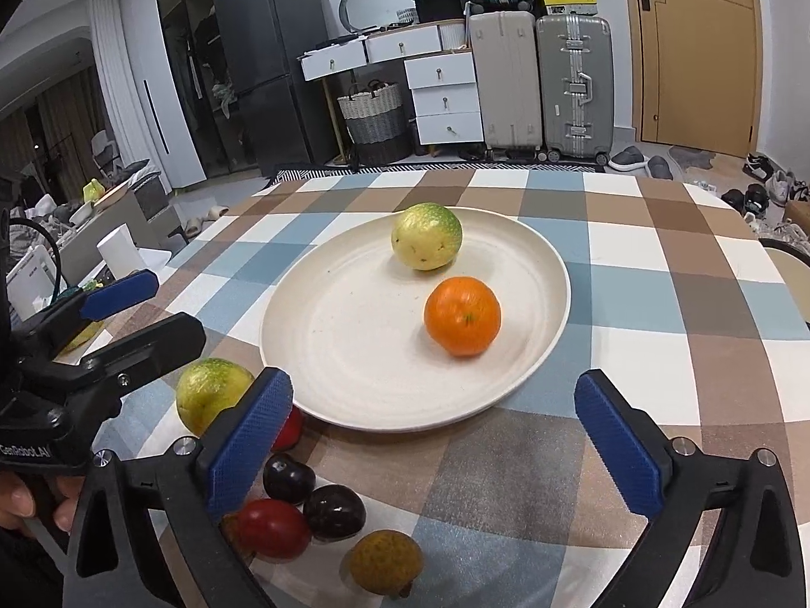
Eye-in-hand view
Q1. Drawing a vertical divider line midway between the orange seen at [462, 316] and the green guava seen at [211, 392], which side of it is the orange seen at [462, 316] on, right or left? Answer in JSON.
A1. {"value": "right"}

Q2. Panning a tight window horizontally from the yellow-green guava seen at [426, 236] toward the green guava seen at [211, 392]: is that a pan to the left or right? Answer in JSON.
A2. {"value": "left"}

